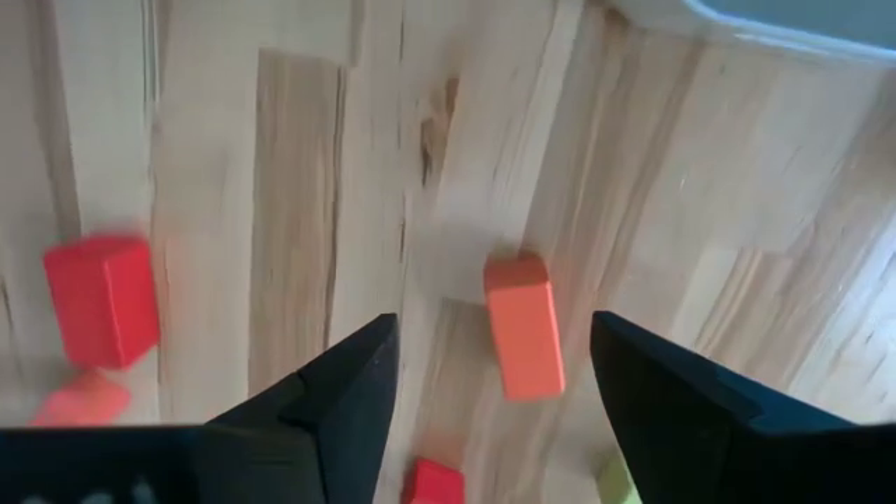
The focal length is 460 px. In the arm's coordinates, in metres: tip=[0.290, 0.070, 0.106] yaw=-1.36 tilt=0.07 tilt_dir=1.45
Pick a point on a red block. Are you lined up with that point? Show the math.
Red block: pixel (98, 268)
Spot straight below the gripper: (494, 213)
Offset right in the picture: about -0.182 m
Offset up in the picture: about -0.020 m
Picture right, in the arm's axes = (cos(yaw), sin(yaw)) = (cos(-1.36), sin(-1.36)) = (0.209, -0.978)
Picture up, in the arm's axes = (-sin(yaw), cos(yaw)) = (0.978, 0.209)
Move = offset right * picture right + offset up * picture up = -0.182 * (0.209, -0.978) + (-0.020) * (0.978, 0.209) = (-0.058, 0.174) m
Target = tip + move = (0.290, 0.070) + (-0.058, 0.174) = (0.232, 0.244) m
Length of the move = sqrt((-0.058)^2 + 0.174^2) = 0.183 m
Lined up (within 0.02 m)? 0.183 >= 0.02, so no
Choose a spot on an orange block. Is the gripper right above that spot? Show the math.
Orange block: pixel (518, 282)
Spot straight below the gripper: (494, 213)
Offset right in the picture: about 0.011 m
Offset up in the picture: about -0.025 m
Picture right, in the arm's axes = (cos(yaw), sin(yaw)) = (cos(-1.36), sin(-1.36)) = (0.209, -0.978)
Picture up, in the arm's axes = (-sin(yaw), cos(yaw)) = (0.978, 0.209)
Move = offset right * picture right + offset up * picture up = 0.011 * (0.209, -0.978) + (-0.025) * (0.978, 0.209) = (-0.022, -0.016) m
Target = tip + move = (0.290, 0.070) + (-0.022, -0.016) = (0.268, 0.054) m
Length of the move = sqrt((-0.022)^2 + (-0.016)^2) = 0.027 m
Lined up (within 0.02 m)? 0.027 >= 0.02, so no
